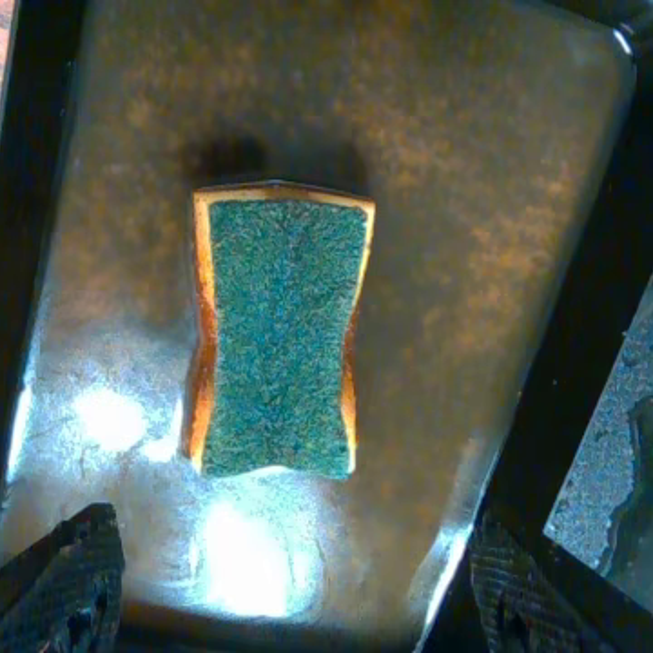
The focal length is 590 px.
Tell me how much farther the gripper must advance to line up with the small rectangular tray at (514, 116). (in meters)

About 0.136 m.

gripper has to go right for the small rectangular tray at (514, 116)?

Yes.

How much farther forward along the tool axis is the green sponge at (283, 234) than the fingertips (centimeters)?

About 9.2 cm.

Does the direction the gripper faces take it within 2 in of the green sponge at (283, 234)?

Yes.

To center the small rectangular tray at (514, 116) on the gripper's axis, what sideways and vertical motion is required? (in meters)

0.072 m to the right / 0.049 m up.

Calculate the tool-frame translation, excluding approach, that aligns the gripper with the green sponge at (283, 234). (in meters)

0.004 m to the left / 0.022 m up.

